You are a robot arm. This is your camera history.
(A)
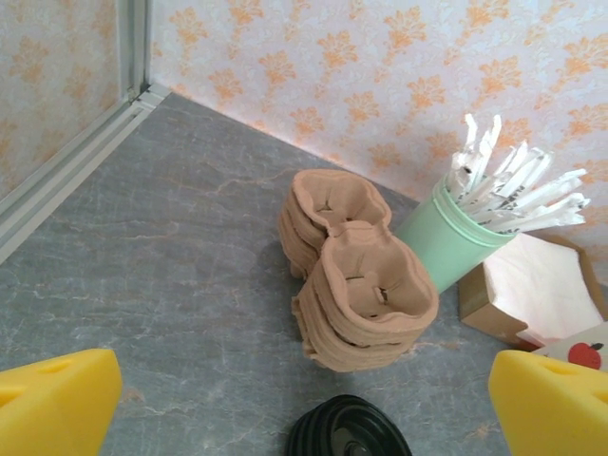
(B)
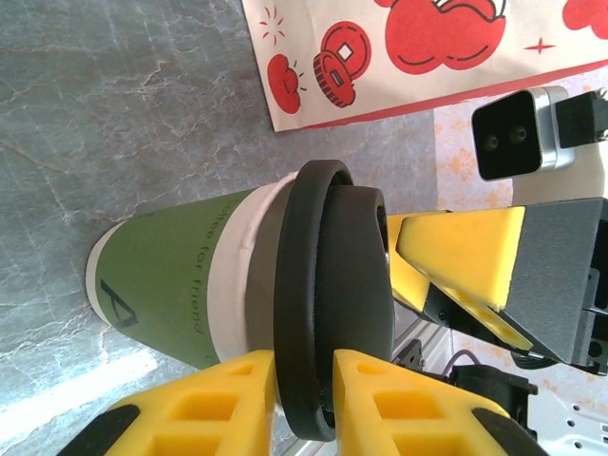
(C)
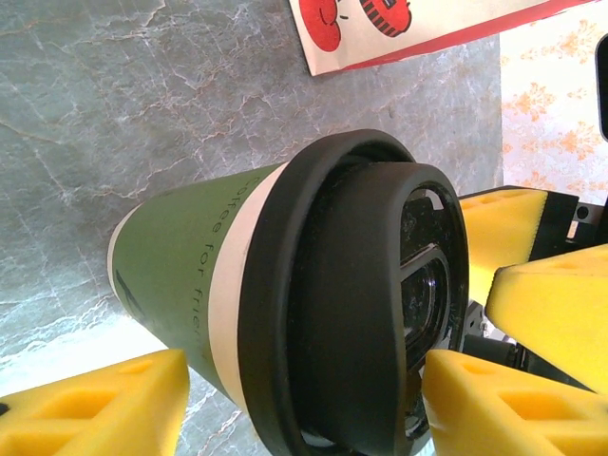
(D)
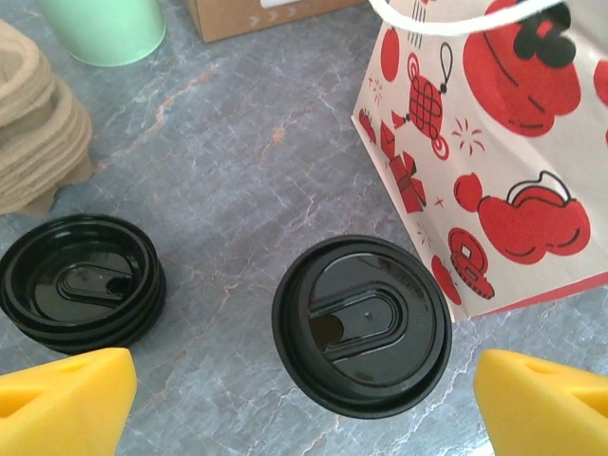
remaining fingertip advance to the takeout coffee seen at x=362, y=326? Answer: 68 millimeters.
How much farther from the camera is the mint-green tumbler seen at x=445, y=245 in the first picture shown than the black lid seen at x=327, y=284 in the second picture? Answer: 331 millimeters.
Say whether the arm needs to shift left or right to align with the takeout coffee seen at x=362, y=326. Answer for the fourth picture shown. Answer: Right.
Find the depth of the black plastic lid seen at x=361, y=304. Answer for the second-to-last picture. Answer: 68 millimeters.
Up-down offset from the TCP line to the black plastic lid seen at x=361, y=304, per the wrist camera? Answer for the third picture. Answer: 30 millimeters up.
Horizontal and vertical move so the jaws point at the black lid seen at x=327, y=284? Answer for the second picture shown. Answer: 6 millimeters right and 17 millimeters up.
